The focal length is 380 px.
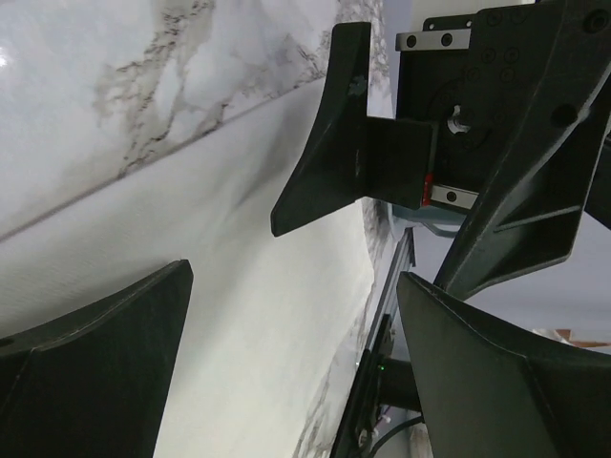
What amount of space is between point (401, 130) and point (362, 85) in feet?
0.107

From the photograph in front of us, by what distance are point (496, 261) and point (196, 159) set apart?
142mm

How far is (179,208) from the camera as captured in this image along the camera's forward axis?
17.3 centimetres

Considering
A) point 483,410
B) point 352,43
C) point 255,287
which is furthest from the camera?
point 255,287

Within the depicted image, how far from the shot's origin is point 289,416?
0.948 feet

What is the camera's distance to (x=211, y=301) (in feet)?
0.648

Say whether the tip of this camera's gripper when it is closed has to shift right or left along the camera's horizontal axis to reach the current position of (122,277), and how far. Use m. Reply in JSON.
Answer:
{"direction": "left", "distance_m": 0.067}

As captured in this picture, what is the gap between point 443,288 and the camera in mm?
129

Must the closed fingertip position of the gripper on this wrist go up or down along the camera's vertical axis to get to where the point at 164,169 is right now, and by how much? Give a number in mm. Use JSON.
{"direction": "up", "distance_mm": 47}

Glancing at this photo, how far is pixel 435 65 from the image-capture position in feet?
0.648

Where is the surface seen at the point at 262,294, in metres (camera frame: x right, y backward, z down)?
(-0.030, -0.243, 0.040)

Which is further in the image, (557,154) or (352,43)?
(352,43)

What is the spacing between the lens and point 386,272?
582mm

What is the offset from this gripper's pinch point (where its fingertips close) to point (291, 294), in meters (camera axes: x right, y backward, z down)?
(-0.006, -0.134, 0.027)

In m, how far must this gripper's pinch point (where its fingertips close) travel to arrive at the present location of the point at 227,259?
0.070

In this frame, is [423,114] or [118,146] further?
[423,114]

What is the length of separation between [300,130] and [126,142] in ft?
0.524

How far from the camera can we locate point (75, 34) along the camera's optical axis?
0.126 m

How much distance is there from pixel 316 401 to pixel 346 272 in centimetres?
13.1

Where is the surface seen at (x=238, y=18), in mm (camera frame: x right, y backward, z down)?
(-39, -207, -120)

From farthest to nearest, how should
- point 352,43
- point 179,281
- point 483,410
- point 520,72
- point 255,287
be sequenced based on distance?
point 255,287 > point 352,43 > point 520,72 > point 179,281 > point 483,410

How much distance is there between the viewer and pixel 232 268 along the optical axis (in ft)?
0.700

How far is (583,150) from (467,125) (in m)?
0.052

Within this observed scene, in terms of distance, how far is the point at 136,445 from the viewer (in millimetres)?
106

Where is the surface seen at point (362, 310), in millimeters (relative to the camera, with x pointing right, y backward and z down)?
(67, -465, 96)

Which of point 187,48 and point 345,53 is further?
point 345,53

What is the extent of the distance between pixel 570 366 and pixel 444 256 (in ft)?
2.360
